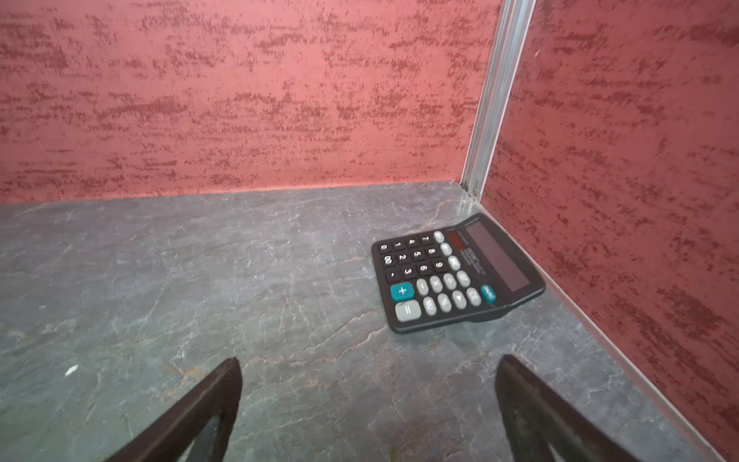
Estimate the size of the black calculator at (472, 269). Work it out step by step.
True span ≈ 14.6 cm
Edge pixels: (381, 295), (525, 255)
Apparent span = √((525 - 381)² + (295 - 255)²) = 149 px
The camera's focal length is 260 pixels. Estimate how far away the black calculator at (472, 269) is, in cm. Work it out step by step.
Distance from the camera = focal length · true span / apparent span = 260 · 14.6 / 149 = 25.5 cm
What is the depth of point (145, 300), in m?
0.26
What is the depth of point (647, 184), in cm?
24.8
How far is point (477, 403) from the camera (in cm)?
19.3
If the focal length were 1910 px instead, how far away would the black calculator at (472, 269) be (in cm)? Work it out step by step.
Distance from the camera = focal length · true span / apparent span = 1910 · 14.6 / 149 = 187.2 cm
